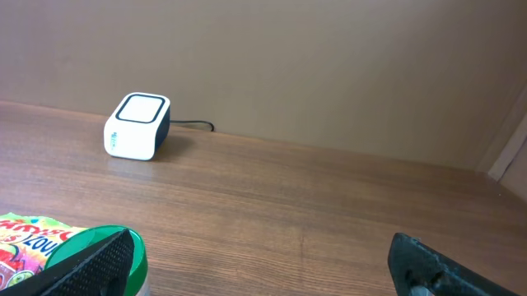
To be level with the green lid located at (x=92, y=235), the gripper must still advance 8.8 centimeters.
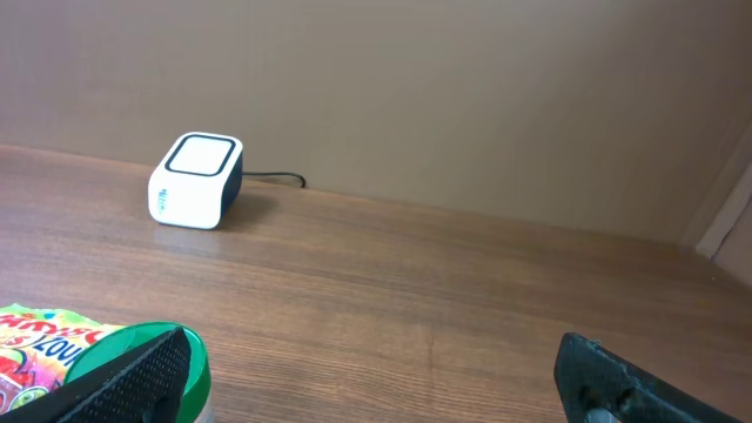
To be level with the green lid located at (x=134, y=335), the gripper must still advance 8.9 centimeters.
